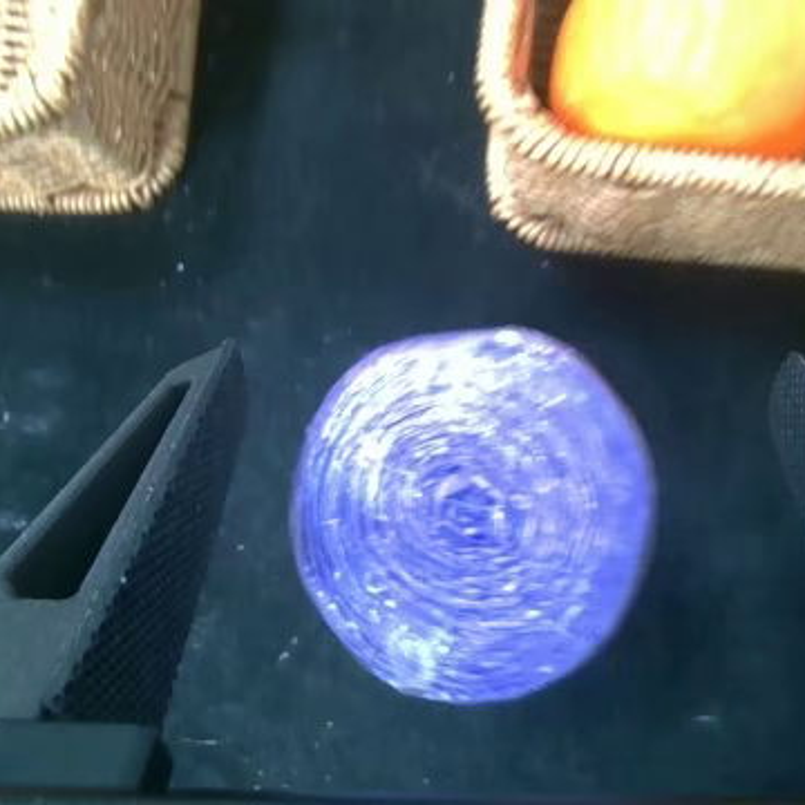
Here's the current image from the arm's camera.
[request] How wide is the lid at (470, 513), so I know how far to open the claw? I need it in cm. Just the number.
[reply] 6.3
